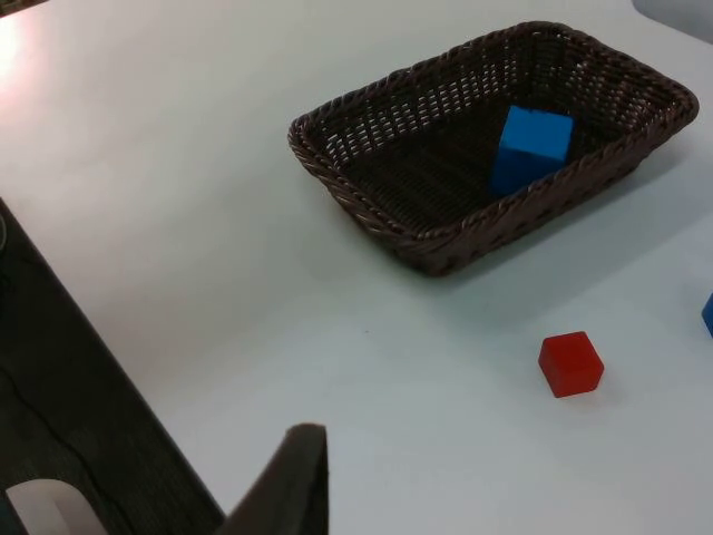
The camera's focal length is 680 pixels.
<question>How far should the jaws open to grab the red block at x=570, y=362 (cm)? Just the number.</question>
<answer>3.8</answer>
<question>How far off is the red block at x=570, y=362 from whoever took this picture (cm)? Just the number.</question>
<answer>43.3</answer>
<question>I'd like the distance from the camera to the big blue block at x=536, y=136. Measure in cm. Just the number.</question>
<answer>52.4</answer>
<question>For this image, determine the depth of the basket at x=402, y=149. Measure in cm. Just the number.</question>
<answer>60.4</answer>
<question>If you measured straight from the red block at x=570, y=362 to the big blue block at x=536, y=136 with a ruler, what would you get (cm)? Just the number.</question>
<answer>18.7</answer>
